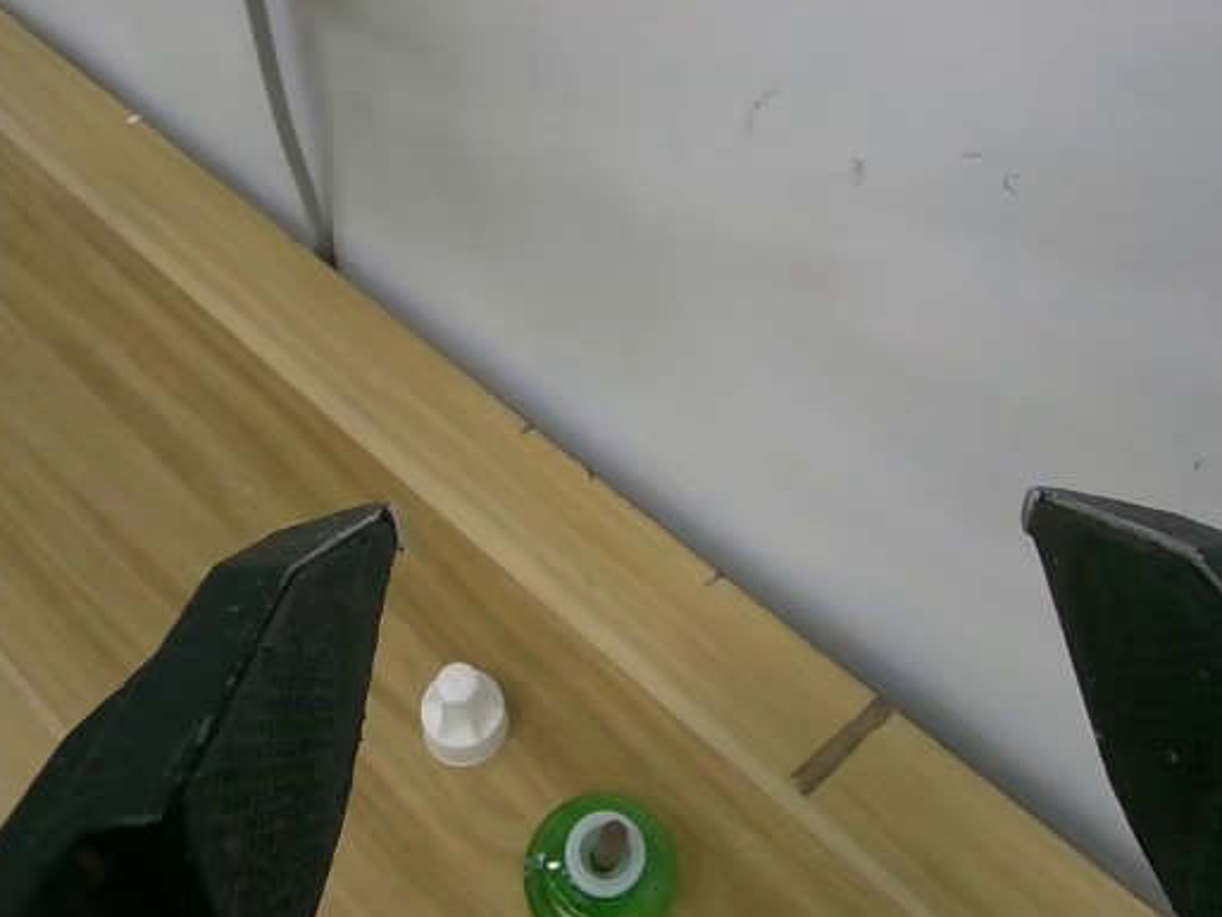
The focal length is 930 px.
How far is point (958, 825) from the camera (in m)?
0.291
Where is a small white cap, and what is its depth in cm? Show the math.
Position in the image: (460, 706)
Edges: (464, 663), (464, 765)
Size in pixels = 765 - 663 = 102 px
True size: about 3.1 cm
Distance = focal length * true size / size in pixels = 930 * 3.1 / 102 = 28.3 cm
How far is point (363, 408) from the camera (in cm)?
38.1
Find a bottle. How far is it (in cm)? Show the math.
Position in the image: (599, 872)
Edges: (525, 877), (675, 877)
Size in pixels = 675 - 525 = 150 px
True size: about 4.2 cm
Distance = focal length * true size / size in pixels = 930 * 4.2 / 150 = 26.0 cm
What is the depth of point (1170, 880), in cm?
7.4
